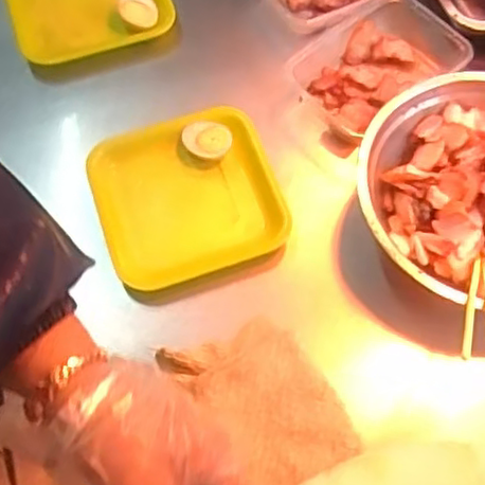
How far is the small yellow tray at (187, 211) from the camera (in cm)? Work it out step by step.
Endpoints: (101, 228), (274, 172)
Physical span ≈ 16.1 cm
Span in the image = sqrt((274 - 101)^2 + (228 - 172)^2) = 182 px
Focal length ≈ 700 px
Depth = focal length * physical span / span in the image = 700 * 16.1 / 182 = 61.9 cm
